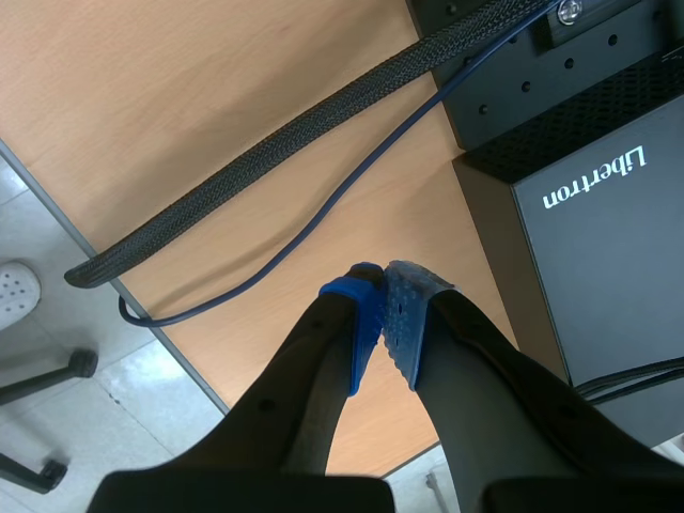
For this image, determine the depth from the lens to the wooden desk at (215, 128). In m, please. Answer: 0.250
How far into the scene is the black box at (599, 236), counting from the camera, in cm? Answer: 23.3
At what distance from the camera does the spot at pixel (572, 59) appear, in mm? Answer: 263
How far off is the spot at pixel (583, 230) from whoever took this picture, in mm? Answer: 229
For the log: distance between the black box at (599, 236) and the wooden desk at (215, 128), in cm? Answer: 23.0
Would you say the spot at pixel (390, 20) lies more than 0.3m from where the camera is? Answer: no
